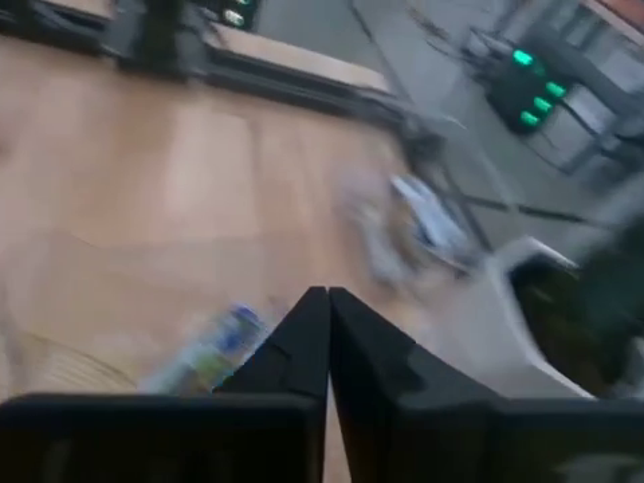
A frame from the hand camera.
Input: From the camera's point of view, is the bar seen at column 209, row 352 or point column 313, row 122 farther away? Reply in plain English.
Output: Point column 313, row 122 is further.
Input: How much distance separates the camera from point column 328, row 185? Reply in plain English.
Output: Maybe 53.6 centimetres.
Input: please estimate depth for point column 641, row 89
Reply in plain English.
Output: It's about 303.0 centimetres away.
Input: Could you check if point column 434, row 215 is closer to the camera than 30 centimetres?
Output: No.
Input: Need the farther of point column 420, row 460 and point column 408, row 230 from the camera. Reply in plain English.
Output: point column 408, row 230
